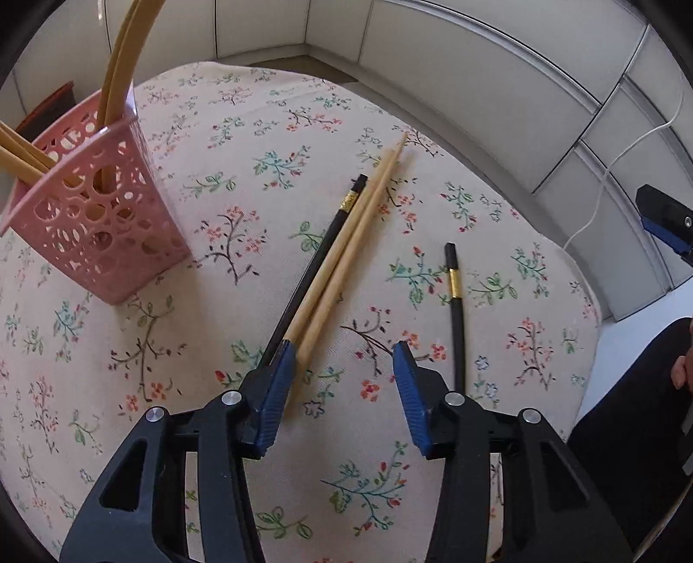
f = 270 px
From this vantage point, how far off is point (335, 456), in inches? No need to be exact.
That's 4 inches.

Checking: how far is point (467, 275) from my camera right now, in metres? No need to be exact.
The depth is 0.17 metres.

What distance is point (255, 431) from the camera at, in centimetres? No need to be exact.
Depth: 6 centimetres.

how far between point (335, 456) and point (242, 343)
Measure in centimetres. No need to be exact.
Approximately 7 centimetres.

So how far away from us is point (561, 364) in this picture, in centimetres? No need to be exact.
Point (561, 364) sits about 15 centimetres away.

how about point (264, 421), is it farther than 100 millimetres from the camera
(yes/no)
No.

